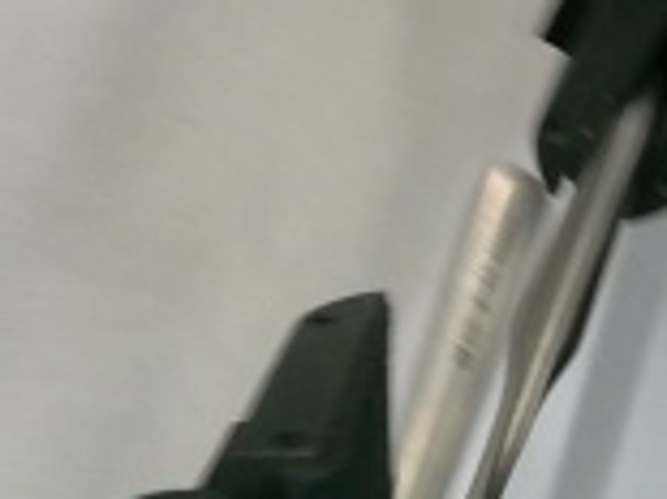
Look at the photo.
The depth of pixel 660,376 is 0.167 m.
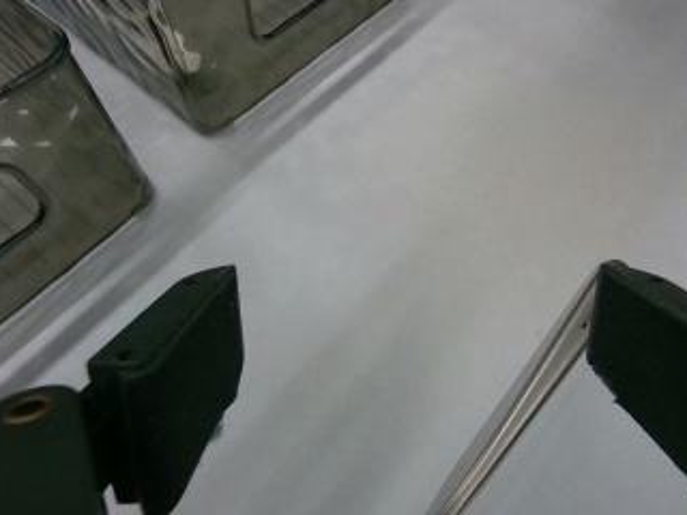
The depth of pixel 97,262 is 0.189 m.
